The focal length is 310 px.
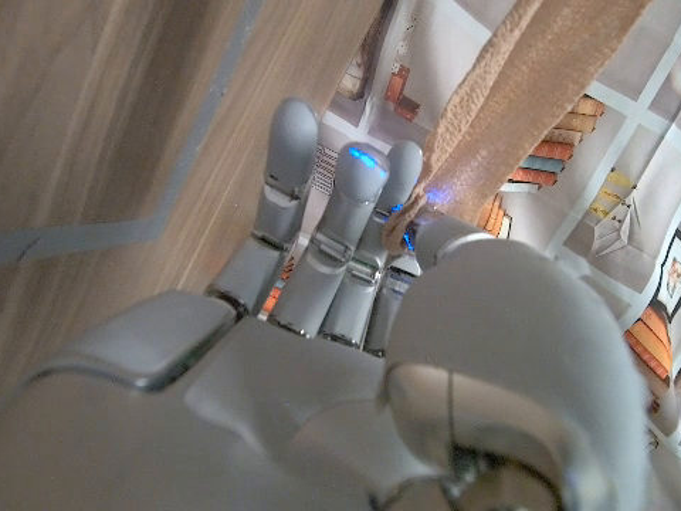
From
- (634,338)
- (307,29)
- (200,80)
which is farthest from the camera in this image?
(634,338)

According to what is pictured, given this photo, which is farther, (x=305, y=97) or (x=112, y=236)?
(x=305, y=97)

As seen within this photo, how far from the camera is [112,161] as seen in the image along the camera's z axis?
20.0 centimetres

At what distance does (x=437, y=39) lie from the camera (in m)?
0.45

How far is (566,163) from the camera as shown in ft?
1.45

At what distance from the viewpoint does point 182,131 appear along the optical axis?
0.24 metres

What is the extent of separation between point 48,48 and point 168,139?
0.09m

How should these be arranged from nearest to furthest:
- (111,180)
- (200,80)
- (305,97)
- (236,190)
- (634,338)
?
(111,180) → (200,80) → (236,190) → (305,97) → (634,338)

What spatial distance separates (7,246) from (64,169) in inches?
1.75

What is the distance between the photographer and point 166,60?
0.20 meters

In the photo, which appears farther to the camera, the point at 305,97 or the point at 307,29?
the point at 305,97

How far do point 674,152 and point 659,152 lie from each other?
24 millimetres

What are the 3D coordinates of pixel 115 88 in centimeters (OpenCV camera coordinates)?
(-11.7, -8.1, 17.8)

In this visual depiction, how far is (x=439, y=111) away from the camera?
46.5cm

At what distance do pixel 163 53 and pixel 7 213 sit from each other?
0.357 feet

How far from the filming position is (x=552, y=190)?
0.46 metres

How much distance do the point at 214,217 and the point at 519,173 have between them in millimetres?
444

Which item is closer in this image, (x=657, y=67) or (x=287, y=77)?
(x=287, y=77)

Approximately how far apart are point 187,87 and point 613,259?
0.56 meters

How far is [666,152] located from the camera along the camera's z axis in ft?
1.34

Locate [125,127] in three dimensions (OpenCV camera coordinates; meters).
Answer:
(-0.124, -0.069, 0.196)

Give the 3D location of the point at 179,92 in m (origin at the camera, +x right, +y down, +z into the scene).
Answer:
(-0.104, -0.097, 0.217)

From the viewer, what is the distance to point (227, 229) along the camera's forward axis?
1.311 ft
